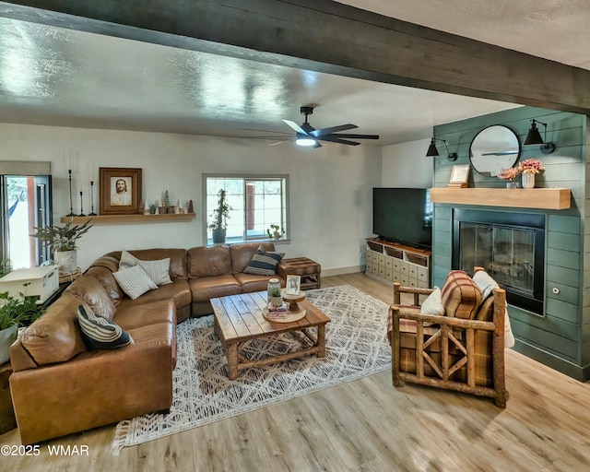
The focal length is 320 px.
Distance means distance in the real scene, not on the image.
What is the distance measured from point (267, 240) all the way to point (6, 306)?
3907 mm

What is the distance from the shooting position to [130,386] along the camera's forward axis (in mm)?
2342

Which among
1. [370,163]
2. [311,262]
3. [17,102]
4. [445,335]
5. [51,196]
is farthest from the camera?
[370,163]

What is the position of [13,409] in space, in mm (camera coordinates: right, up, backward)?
(-2058, -1270, -2344)

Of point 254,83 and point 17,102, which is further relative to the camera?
point 17,102

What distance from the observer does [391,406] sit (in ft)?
8.46

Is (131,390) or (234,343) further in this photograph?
(234,343)

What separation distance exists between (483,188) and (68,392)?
434 cm

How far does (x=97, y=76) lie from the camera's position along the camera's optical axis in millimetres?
2523

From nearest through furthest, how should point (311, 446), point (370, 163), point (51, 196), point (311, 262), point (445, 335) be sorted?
1. point (311, 446)
2. point (445, 335)
3. point (51, 196)
4. point (311, 262)
5. point (370, 163)

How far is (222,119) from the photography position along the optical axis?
405 centimetres

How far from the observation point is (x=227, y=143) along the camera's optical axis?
17.8 ft

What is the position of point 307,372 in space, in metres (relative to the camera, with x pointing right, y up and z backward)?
(0.12, -1.30, -3.04)

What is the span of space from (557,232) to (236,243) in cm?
427

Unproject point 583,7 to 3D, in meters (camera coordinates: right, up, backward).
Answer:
(1.43, 1.13, -1.59)

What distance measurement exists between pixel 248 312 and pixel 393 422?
5.65 feet

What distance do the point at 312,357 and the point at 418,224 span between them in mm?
3022

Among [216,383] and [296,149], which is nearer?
[216,383]

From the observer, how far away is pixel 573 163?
2932 mm

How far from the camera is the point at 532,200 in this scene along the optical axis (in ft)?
10.2

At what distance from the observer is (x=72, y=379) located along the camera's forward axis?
218cm

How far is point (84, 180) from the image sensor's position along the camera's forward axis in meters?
4.61

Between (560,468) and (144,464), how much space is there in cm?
260
